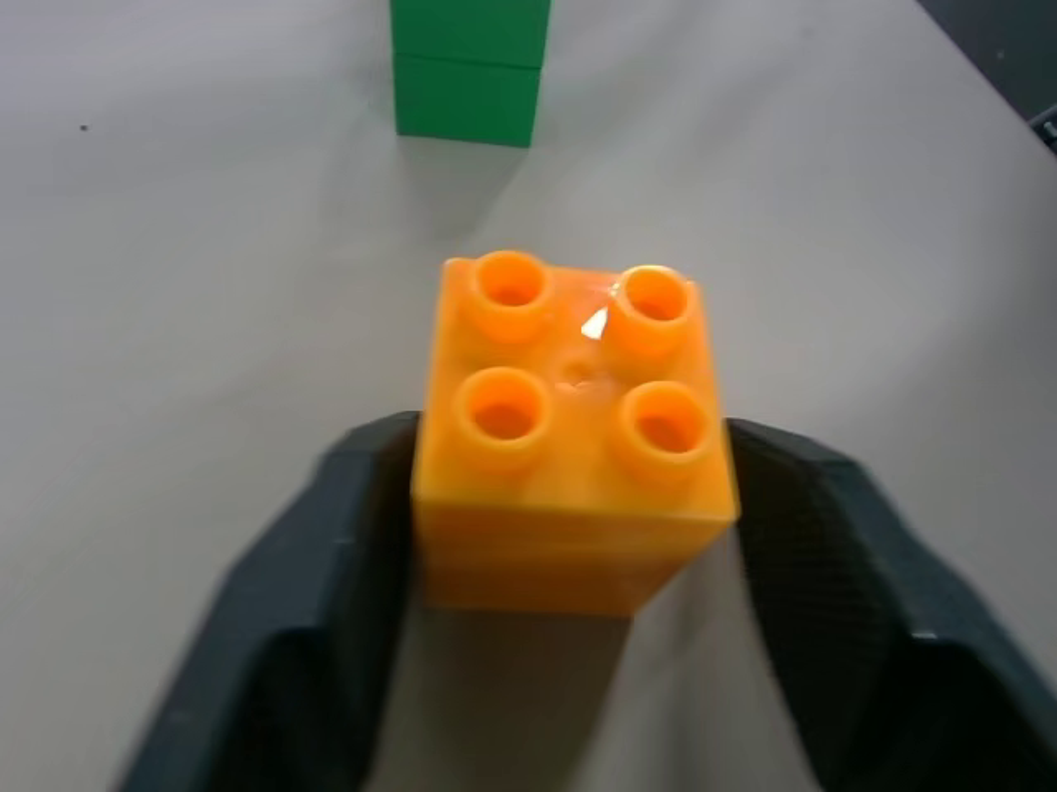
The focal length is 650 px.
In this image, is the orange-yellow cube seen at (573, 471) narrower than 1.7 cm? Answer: no
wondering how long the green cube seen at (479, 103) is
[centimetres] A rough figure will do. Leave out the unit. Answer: 3
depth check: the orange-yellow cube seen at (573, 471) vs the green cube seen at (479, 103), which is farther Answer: green cube
